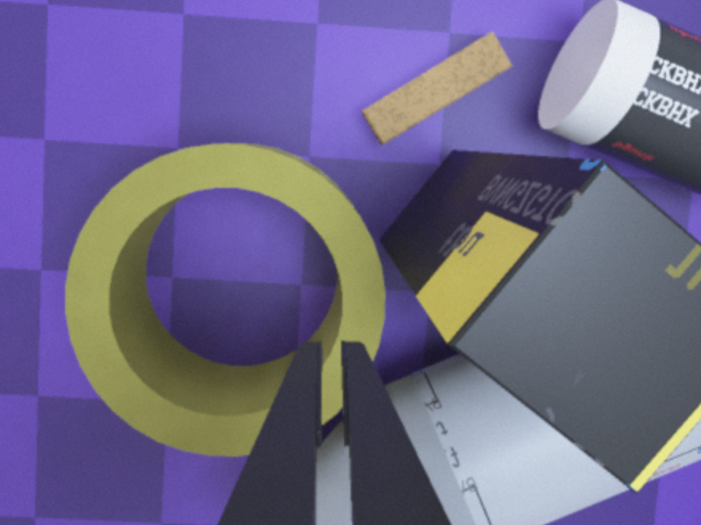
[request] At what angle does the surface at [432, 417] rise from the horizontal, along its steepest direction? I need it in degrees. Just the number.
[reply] 53
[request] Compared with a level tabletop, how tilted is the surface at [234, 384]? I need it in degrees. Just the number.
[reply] 90
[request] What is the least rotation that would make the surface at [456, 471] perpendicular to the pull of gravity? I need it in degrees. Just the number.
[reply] 19
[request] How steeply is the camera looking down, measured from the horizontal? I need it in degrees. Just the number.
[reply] 79
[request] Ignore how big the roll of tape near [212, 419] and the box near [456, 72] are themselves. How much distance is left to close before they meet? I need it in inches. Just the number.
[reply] 0.9
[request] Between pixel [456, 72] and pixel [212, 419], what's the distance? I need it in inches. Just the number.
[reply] 6.0
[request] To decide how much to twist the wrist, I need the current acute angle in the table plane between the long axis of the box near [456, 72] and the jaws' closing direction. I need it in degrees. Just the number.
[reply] 31
